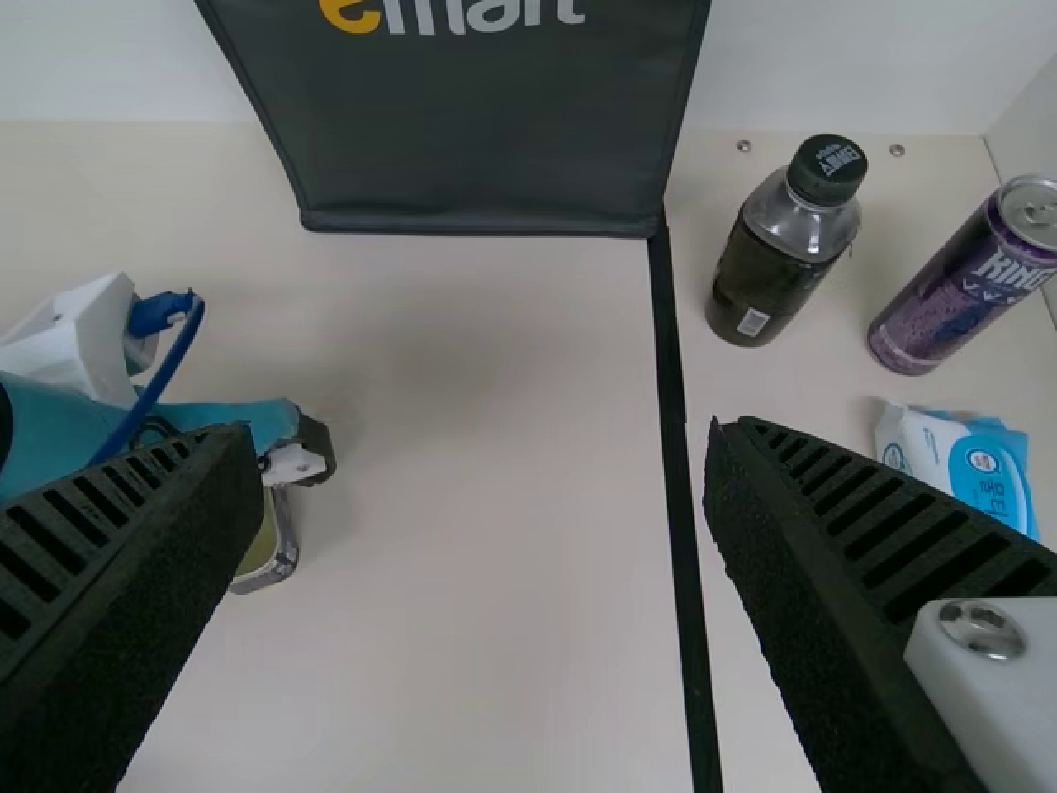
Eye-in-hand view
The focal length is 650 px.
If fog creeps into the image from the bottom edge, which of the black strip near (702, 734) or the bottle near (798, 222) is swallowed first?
The black strip.
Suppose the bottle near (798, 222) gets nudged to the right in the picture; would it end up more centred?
No.
